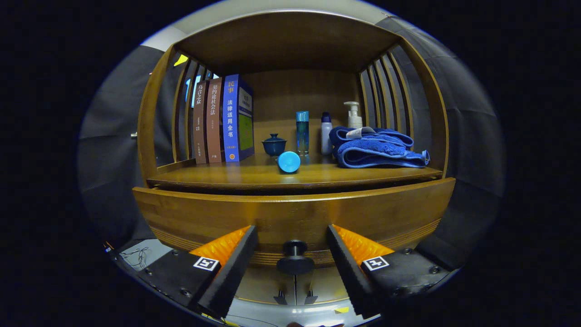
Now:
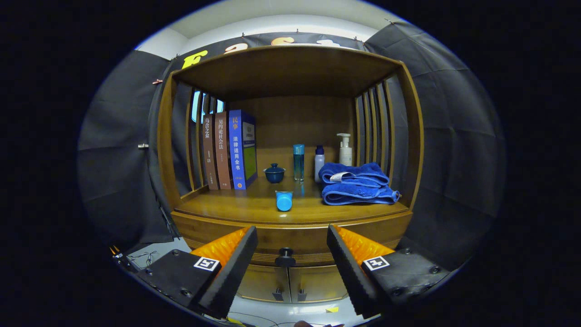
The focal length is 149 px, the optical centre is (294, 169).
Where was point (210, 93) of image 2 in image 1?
[207, 65]
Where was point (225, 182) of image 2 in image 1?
[215, 154]
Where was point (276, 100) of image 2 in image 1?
[276, 73]
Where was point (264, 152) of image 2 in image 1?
[263, 126]
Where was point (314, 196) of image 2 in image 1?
[324, 164]
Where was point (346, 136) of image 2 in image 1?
[354, 104]
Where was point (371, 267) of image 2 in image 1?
on the gripper
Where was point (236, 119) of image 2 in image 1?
[232, 83]
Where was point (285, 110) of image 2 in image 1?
[286, 82]
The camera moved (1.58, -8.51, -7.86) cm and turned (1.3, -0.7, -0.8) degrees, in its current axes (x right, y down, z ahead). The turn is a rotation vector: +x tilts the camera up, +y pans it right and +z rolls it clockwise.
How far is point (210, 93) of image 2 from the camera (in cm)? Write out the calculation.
Same point in image 1: (207, 65)
Lens distortion: too large to triangulate
Depth by eye ~ 38.6 cm
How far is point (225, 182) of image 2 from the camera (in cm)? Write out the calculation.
Same point in image 1: (215, 154)
Lens distortion: too large to triangulate
Depth by eye ~ 42.7 cm
